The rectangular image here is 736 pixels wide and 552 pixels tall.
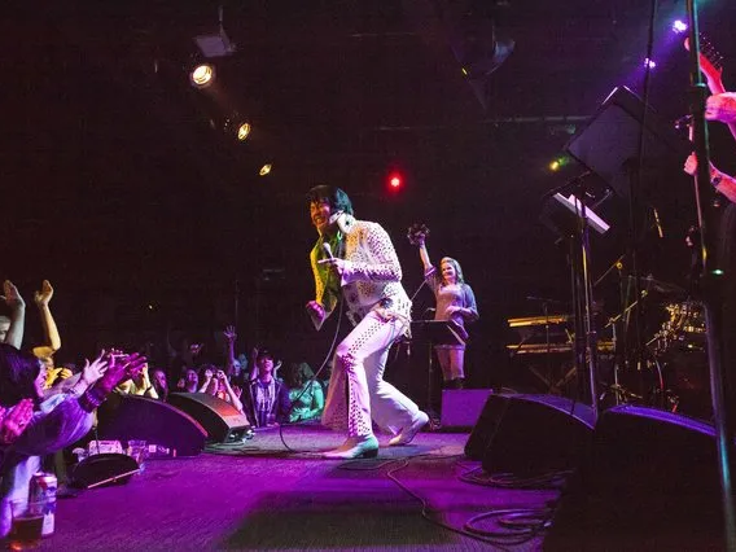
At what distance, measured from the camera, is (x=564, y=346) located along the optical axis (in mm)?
7491

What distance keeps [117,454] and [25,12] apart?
4.53 meters

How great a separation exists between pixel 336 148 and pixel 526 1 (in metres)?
5.17

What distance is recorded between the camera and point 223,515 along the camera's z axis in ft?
8.50

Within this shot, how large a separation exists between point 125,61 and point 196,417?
12.8 feet

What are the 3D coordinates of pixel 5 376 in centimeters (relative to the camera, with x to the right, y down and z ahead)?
(-166, 46, 273)

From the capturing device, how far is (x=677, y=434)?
1.94m

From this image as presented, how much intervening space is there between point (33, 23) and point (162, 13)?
1226 mm

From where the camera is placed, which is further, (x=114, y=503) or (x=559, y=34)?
(x=559, y=34)

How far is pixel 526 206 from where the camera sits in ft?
40.8

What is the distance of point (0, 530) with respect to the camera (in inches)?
90.6

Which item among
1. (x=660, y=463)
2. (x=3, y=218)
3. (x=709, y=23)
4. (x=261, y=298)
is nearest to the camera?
(x=660, y=463)

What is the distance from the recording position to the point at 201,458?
15.4 ft

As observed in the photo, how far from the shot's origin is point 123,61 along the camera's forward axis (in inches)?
256

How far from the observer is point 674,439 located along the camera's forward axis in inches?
76.4

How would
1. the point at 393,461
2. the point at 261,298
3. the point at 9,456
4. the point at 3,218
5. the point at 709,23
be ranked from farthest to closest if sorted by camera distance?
the point at 261,298, the point at 3,218, the point at 709,23, the point at 393,461, the point at 9,456

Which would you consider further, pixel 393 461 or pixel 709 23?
pixel 709 23

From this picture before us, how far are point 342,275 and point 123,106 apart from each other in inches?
186

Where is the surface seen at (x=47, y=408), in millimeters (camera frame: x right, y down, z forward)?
(-1659, 687, 3089)

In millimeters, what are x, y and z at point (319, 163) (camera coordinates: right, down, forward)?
(-956, -2202, 11828)

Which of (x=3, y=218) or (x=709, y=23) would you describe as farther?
(x=3, y=218)

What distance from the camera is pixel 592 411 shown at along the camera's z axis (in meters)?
3.46

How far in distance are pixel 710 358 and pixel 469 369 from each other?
35.5 feet
